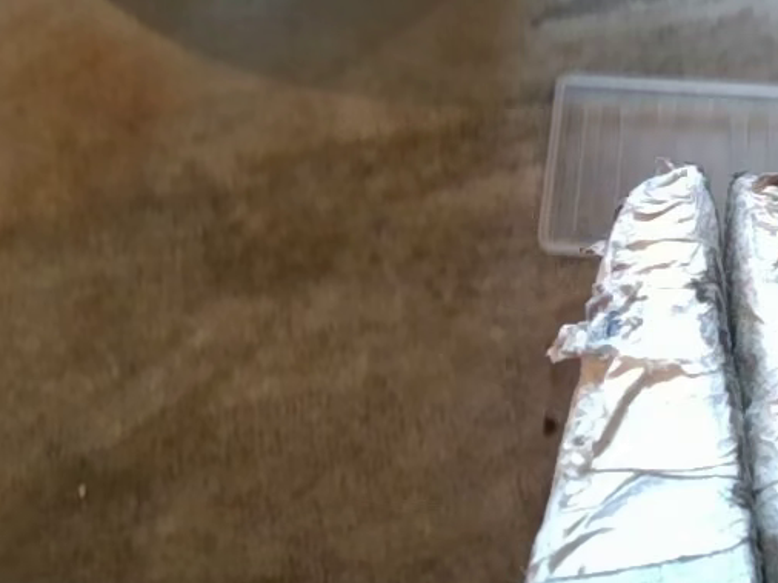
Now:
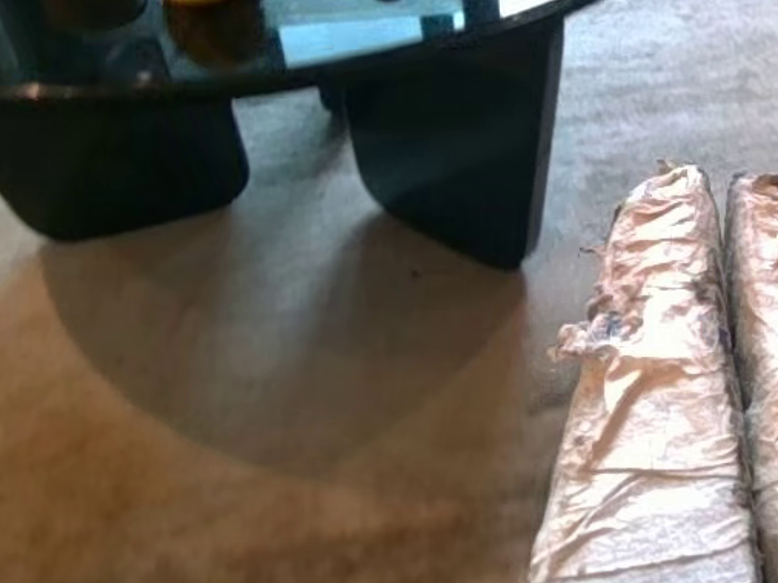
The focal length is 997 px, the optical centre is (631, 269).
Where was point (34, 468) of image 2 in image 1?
[51, 83]
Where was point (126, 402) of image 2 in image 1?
[131, 20]
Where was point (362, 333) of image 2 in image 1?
out of view
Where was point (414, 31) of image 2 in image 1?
out of view
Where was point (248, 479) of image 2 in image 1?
[260, 90]
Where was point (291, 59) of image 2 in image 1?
out of view
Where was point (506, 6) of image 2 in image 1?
out of view
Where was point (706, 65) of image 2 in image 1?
out of view
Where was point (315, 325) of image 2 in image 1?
out of view
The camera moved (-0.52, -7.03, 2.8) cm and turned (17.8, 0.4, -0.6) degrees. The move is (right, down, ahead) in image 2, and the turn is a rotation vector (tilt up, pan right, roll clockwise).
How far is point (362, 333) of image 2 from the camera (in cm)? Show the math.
In image 1: out of view, so can't triangulate
Depth by eye: about 102.6 cm
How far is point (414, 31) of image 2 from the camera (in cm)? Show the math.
In image 1: out of view, so can't triangulate
Depth by eye: about 63.5 cm
